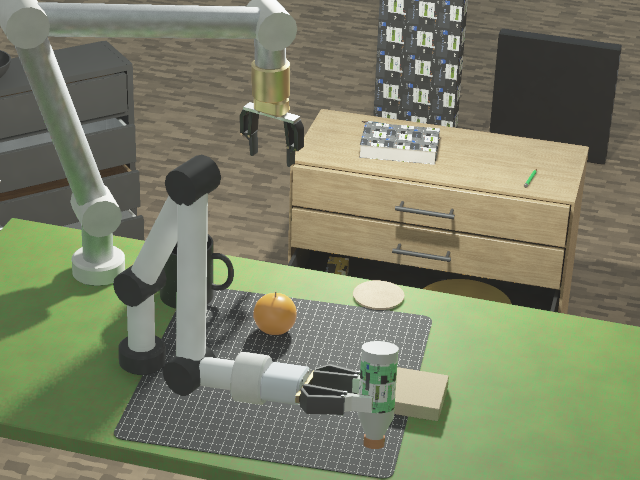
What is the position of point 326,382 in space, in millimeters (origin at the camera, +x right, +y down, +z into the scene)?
(9, 203, 2298)

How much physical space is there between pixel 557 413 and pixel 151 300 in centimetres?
63.6

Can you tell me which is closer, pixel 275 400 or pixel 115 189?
pixel 275 400

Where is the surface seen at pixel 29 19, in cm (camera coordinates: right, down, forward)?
(-43.7, -33.1, 242.2)

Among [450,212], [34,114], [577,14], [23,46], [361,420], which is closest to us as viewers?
[361,420]

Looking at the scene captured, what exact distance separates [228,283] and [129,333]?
9.41 inches

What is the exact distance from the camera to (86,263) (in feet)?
8.834

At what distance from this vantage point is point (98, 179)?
8.611 feet

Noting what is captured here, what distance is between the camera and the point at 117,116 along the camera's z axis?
3.963 metres

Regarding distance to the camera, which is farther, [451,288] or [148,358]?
[451,288]

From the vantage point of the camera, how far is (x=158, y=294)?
2.682m

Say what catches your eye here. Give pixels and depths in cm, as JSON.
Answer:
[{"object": "bottle", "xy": [379, 388], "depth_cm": 222.6}, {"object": "box", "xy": [420, 393], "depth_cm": 242.1}]

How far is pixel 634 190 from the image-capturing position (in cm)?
472.9

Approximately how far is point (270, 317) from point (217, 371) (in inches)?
10.77

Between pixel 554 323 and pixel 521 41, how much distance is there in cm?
222.6

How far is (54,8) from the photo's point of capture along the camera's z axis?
96.70 inches

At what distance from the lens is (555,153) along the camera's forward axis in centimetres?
369.8

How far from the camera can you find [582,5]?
596.1 centimetres
